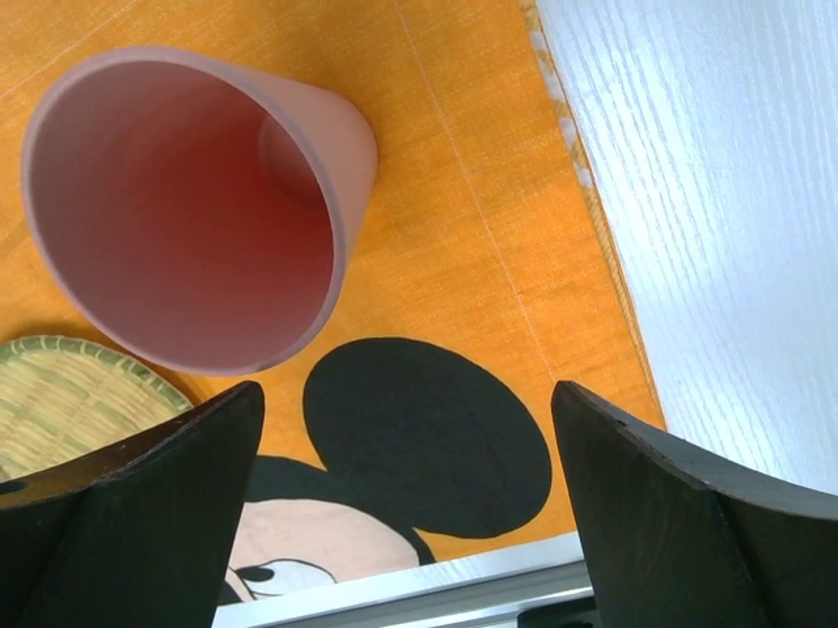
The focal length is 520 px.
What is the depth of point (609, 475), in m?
0.11
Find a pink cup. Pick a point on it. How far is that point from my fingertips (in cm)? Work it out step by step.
Where the fingertips would meet: at (406, 388), depth ≈ 14.9 cm
Pink cup: at (198, 211), depth ≈ 19.2 cm
Ahead = object depth - fingertip depth = 19.2 - 14.9 = 4.3 cm
Right of the fingertips ≈ -7.9 cm
Down from the fingertips ≈ -6.0 cm
Distance = √(ahead² + right² + down²) = √(4.3² + (-7.9)² + (-6.0)²) = 10.8 cm
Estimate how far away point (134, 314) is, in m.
0.15
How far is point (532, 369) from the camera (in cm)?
28.1
